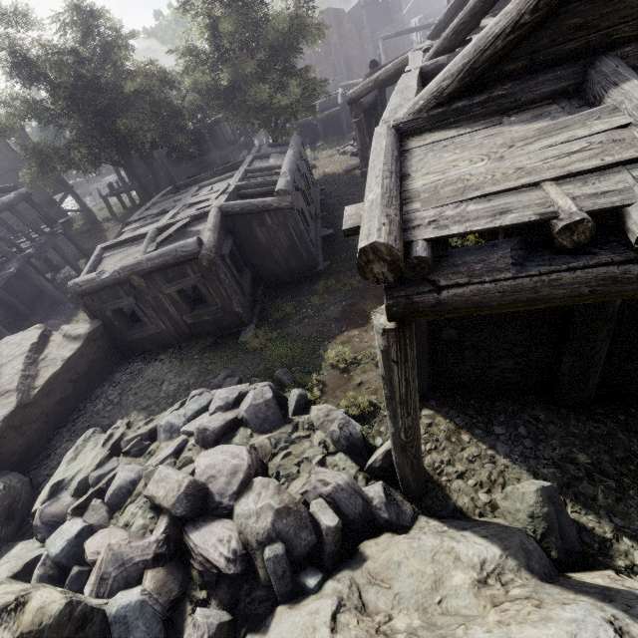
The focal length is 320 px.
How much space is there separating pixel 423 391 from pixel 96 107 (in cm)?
2473

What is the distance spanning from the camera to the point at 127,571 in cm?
436

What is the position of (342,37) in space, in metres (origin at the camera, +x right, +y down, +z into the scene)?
(3.69, -44.33, 50.22)

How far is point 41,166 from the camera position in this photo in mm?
19578

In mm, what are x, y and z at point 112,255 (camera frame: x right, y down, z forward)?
(-6976, -2135, 10758)

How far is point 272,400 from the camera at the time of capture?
6379mm

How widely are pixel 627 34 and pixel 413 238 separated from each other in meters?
3.05

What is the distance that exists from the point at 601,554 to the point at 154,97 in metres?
27.7

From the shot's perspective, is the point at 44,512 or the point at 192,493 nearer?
the point at 192,493

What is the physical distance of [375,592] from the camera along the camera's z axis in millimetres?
3781

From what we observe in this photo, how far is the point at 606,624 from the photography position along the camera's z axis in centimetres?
255

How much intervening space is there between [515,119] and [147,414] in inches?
377

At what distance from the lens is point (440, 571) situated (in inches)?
142

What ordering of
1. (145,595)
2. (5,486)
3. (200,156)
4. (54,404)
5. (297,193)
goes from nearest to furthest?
(145,595) → (5,486) → (54,404) → (297,193) → (200,156)

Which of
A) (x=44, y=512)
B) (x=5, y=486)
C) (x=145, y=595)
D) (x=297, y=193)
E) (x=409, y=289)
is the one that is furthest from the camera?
(x=297, y=193)

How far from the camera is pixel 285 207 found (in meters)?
10.3

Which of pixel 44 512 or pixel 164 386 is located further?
pixel 164 386

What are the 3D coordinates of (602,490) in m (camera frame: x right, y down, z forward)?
(4.13, 2.50, 4.64)

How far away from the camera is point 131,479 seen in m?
5.79

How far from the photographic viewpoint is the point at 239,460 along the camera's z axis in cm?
512

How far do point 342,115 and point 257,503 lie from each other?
1324 inches

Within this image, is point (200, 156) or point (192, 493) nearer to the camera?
point (192, 493)

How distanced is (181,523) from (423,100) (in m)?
6.76
